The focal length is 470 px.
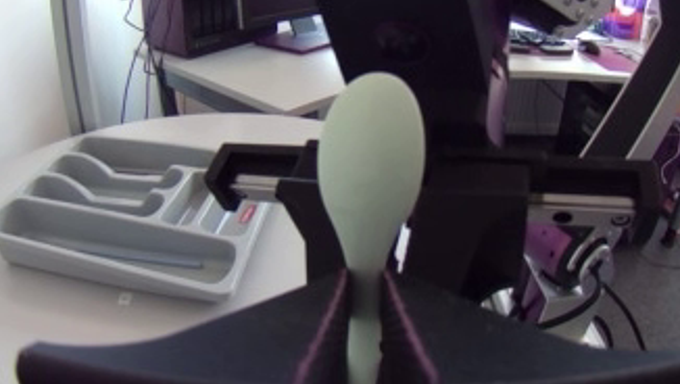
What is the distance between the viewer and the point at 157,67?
1.32 m

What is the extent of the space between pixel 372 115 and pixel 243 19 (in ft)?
3.73

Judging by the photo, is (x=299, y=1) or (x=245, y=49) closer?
(x=299, y=1)

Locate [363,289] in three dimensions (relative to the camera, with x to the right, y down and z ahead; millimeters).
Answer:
(5, 22, 103)

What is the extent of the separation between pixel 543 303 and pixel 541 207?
264 millimetres

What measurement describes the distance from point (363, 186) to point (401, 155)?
10mm

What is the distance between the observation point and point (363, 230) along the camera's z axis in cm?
10.0

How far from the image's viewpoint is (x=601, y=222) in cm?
13.7

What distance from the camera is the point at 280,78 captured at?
43.97 inches

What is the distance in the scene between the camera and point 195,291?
457 millimetres

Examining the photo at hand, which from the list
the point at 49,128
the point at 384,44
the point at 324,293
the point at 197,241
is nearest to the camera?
the point at 324,293

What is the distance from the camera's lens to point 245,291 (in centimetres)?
50.3

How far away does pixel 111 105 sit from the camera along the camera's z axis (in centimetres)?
130.3

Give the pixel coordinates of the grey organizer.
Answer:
(124, 213)

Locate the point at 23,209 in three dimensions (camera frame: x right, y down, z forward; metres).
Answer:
(-0.431, 0.032, 0.543)

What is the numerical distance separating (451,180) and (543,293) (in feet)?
0.91

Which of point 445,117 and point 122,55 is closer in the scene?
point 445,117

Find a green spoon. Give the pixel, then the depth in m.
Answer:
(384, 159), 0.096 m

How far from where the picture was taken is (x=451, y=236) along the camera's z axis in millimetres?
131
